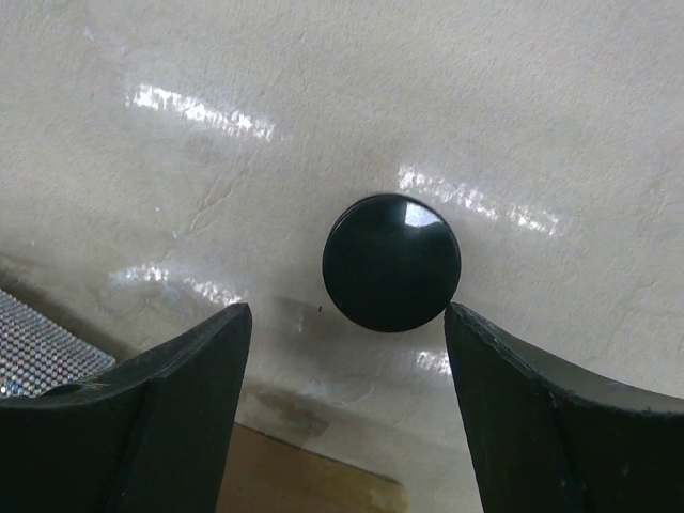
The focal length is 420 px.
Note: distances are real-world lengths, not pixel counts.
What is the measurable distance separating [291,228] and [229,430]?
77 millimetres

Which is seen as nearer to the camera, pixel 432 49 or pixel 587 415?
pixel 587 415

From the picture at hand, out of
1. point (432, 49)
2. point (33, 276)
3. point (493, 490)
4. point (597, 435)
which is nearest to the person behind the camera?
point (597, 435)

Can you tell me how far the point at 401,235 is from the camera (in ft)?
0.52

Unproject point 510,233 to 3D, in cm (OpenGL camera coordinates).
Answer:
(6.3, 1.2, -16.4)

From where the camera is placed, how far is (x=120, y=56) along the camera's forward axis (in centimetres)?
15.6

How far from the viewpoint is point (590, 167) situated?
0.16m

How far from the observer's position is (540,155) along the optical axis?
0.16 meters

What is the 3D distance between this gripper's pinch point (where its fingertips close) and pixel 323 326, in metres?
0.03

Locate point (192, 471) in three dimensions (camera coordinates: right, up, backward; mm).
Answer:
(-36, -48, -96)

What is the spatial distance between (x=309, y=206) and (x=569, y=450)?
122mm

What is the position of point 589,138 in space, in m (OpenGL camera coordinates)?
(0.090, 0.047, -0.157)

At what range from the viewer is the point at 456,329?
135 millimetres

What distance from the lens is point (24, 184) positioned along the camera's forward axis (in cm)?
16.6

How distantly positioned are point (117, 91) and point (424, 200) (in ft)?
0.41

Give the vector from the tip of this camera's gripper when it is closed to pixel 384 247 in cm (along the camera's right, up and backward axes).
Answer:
(1.4, 2.4, -0.9)

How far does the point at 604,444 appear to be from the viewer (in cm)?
5.6

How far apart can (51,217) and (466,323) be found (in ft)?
0.54

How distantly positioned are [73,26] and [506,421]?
19.4 cm

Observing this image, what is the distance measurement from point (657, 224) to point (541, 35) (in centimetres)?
8.5

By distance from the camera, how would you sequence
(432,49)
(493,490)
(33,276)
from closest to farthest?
(493,490) < (432,49) < (33,276)

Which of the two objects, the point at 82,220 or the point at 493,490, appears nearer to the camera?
the point at 493,490

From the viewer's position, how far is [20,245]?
17.1cm

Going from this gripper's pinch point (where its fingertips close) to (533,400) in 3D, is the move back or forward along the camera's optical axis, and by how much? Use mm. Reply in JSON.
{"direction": "back", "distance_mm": 71}

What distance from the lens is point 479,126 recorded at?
15.7 centimetres

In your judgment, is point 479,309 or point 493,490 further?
point 479,309

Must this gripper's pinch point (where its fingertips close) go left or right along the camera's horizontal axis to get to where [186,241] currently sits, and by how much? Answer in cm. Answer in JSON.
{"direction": "left", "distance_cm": 6.4}
